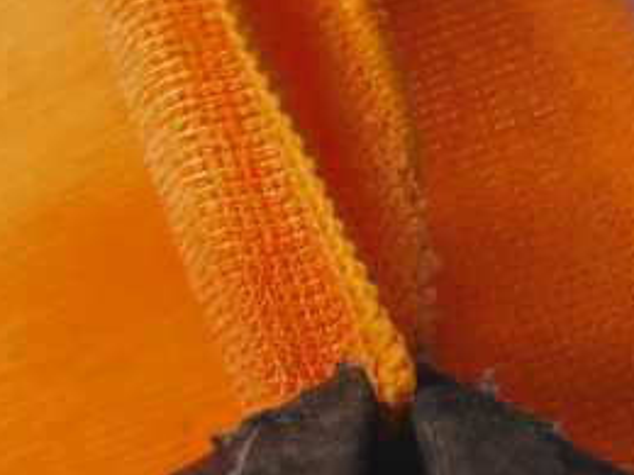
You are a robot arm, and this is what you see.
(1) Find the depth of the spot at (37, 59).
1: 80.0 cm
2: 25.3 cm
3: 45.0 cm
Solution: 2
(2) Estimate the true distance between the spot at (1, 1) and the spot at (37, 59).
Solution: 1.3 cm
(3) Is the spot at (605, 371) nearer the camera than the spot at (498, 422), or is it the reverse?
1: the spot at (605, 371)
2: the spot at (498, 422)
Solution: 2
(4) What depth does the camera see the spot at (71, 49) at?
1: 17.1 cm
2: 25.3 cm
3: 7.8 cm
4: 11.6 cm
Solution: 2
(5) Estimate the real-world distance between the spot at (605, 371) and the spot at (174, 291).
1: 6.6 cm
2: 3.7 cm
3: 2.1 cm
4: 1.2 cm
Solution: 1
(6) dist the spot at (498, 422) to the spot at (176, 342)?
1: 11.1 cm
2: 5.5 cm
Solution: 1
